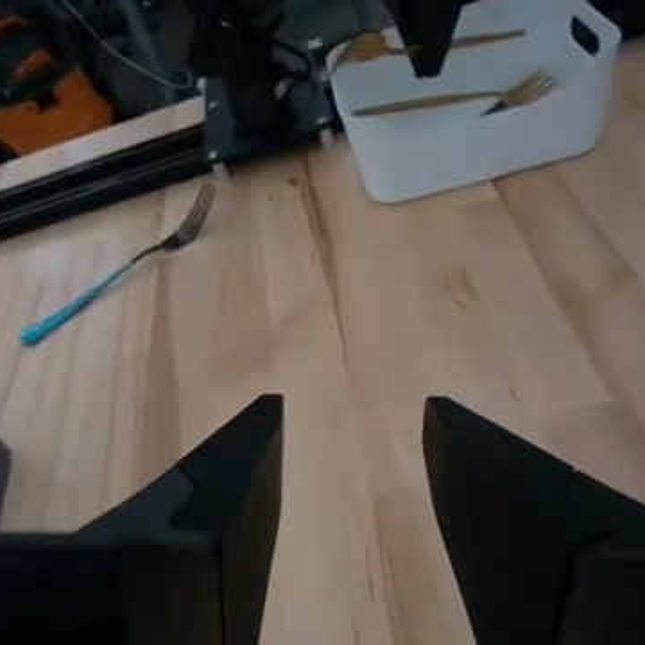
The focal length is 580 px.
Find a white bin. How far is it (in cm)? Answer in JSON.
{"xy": [429, 151], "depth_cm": 42.4}
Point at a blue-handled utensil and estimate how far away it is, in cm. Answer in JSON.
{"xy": [187, 232], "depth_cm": 50.9}
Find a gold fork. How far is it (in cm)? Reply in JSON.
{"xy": [369, 45], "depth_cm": 49.4}
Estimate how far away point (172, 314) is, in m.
0.445
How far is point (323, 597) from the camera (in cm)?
27.5
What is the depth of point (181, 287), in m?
0.465
